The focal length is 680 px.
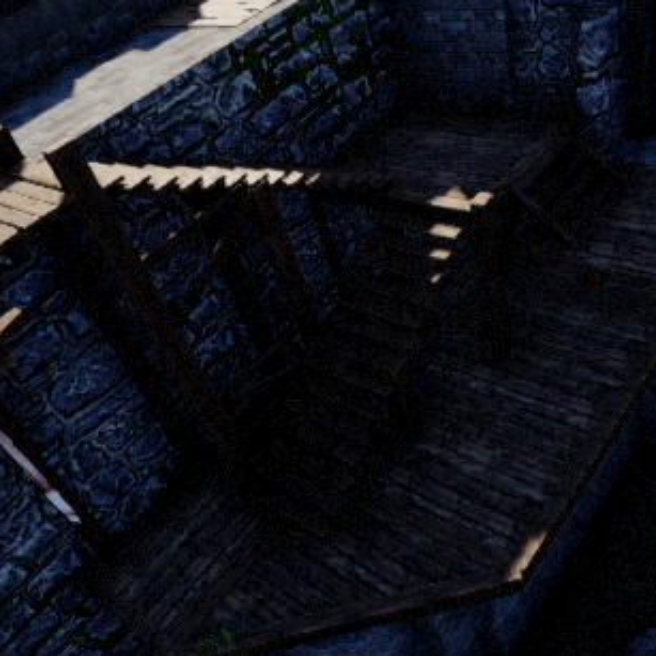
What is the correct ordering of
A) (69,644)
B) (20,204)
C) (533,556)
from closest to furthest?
(20,204) < (533,556) < (69,644)

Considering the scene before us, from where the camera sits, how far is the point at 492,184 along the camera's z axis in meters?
11.2

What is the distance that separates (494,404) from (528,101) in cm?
566

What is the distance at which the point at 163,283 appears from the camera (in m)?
11.2

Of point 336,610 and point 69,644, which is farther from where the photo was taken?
point 69,644

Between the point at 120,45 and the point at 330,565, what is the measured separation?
32.2ft

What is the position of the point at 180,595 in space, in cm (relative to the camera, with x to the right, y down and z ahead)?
(-230, 422, 1058)

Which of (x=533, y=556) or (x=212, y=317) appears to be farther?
(x=212, y=317)

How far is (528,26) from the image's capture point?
11894mm

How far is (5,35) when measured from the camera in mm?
11799

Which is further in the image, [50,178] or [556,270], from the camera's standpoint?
[556,270]

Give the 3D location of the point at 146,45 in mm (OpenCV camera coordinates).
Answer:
(-3168, -4910, 12291)

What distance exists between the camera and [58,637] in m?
11.4

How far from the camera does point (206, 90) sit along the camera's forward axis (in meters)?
10.8

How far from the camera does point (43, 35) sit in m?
12.3

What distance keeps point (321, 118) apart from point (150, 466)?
704 cm

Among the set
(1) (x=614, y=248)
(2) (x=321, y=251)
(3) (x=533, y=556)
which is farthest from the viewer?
(2) (x=321, y=251)

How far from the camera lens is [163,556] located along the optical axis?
11.2 m

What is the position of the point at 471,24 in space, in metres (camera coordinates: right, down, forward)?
(2.57, -5.38, 12.44)

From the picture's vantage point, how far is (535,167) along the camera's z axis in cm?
1123

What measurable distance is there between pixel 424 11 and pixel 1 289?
8922 millimetres

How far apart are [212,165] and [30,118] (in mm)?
2985

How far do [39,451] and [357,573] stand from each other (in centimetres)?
511
